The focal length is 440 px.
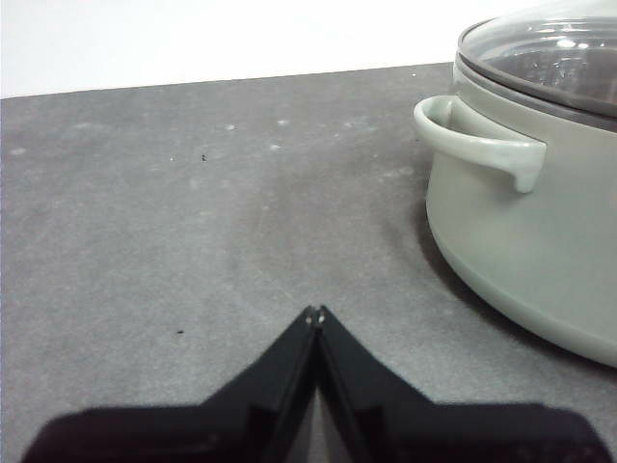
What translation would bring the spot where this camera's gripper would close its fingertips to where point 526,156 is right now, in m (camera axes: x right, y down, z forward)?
(0.092, -0.060, 0.059)

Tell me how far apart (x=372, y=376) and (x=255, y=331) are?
192mm

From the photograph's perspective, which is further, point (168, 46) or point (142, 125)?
point (168, 46)

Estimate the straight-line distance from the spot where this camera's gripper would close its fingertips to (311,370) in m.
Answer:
0.020

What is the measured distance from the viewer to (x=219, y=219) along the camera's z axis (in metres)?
0.374

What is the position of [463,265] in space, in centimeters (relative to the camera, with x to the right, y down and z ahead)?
(8.9, 2.0, 26.5)

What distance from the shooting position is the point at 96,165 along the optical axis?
464mm

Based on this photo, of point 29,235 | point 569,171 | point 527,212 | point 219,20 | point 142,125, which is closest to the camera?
point 569,171

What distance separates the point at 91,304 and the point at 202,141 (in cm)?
26.3

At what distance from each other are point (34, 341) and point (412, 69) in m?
0.640

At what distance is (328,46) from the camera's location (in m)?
0.704

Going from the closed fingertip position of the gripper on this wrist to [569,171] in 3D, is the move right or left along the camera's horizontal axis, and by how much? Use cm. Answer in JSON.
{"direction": "right", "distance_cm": 10.8}

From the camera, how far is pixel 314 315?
0.408ft

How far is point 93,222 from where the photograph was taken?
0.375 metres

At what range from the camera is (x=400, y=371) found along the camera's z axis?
0.803ft

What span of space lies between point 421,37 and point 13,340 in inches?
27.21

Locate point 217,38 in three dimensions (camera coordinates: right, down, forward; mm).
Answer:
(-150, -296, 670)

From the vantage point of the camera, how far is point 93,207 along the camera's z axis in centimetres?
39.4

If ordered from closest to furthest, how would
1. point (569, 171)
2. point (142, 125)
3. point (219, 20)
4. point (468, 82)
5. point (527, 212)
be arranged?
1. point (569, 171)
2. point (527, 212)
3. point (468, 82)
4. point (142, 125)
5. point (219, 20)

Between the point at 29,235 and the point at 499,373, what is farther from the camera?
the point at 29,235

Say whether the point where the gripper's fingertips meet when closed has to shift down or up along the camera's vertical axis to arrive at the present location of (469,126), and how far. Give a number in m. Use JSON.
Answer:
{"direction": "up", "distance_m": 0.081}

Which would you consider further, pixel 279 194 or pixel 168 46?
pixel 168 46

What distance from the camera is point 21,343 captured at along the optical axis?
26.8cm

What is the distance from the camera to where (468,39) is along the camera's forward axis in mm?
275

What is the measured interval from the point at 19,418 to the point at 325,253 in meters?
0.209

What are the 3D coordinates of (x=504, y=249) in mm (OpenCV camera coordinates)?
(98, 9, 229)

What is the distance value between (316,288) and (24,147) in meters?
0.420
